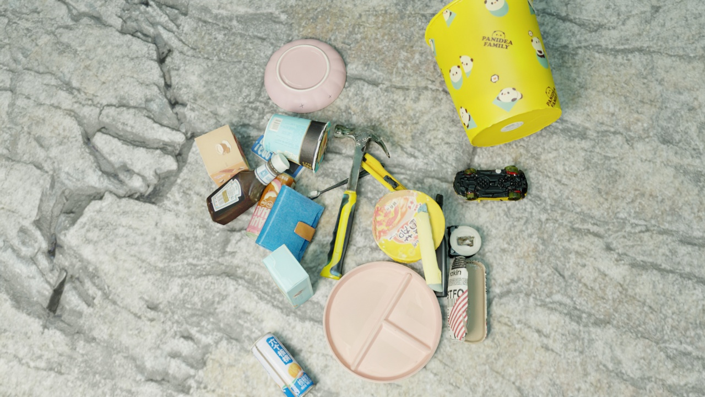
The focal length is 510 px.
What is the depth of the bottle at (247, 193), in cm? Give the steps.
Edges: (210, 214), (286, 159)
Actual size: about 19.5 cm
Apparent size = sqrt((286 - 210)^2 + (214 - 159)^2) = 94 px
Depth = focal length * actual size / apparent size = 510 * 19.5 / 94 = 105.8 cm
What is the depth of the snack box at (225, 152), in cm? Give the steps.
Edges: (211, 131), (231, 177)
Actual size: about 10.8 cm
Apparent size = sqrt((231 - 211)^2 + (177 - 131)^2) = 50 px
Depth = focal length * actual size / apparent size = 510 * 10.8 / 50 = 110.2 cm
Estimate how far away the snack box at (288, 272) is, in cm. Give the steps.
Edges: (272, 252), (307, 300)
Actual size: about 11.2 cm
Apparent size = sqrt((307 - 272)^2 + (300 - 252)^2) = 59 px
Depth = focal length * actual size / apparent size = 510 * 11.2 / 59 = 96.8 cm
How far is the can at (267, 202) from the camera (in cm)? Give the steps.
Edges: (288, 174), (246, 234)
Actual size: about 15.2 cm
Apparent size = sqrt((288 - 246)^2 + (234 - 174)^2) = 73 px
Depth = focal length * actual size / apparent size = 510 * 15.2 / 73 = 106.2 cm
